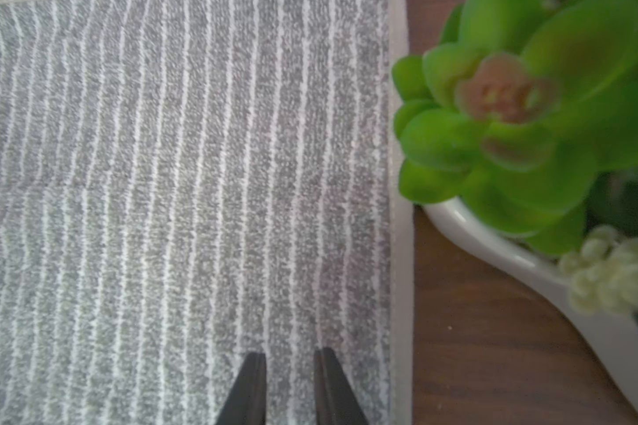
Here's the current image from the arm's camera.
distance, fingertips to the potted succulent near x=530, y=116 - 3.6 in.
